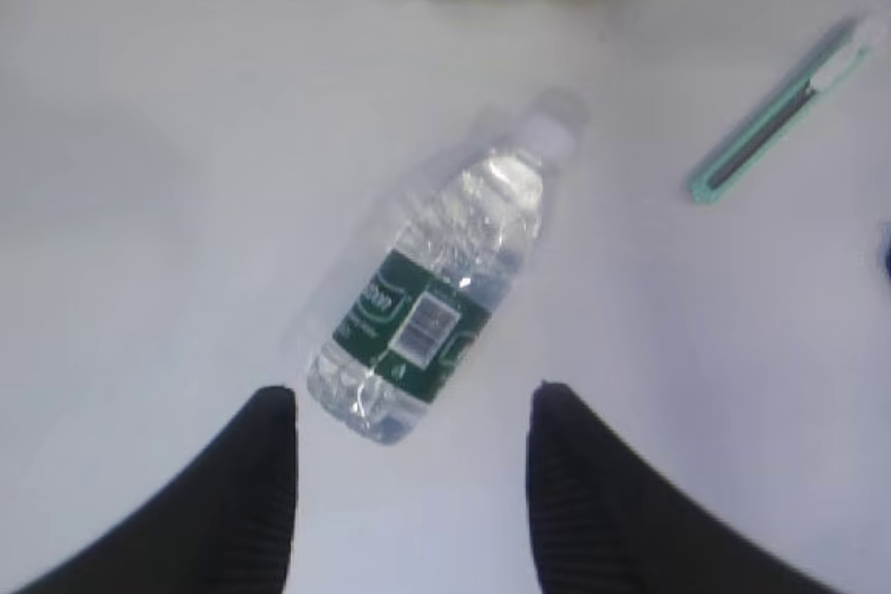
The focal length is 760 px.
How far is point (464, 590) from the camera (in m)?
0.393
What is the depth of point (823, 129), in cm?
39.1
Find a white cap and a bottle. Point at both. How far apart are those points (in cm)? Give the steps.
White cap: pixel (545, 136), depth: about 36.3 cm
Bottle: pixel (452, 265), depth: about 35.0 cm
Offset in the image plane: about 7.6 cm
Depth offset = 36.3 - 35.0 = 1.3 cm
Distance = sqrt(offset in the image plane^2 + depth offset^2) = sqrt(7.6^2 + 1.3^2) = 7.7 cm
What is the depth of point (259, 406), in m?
0.108
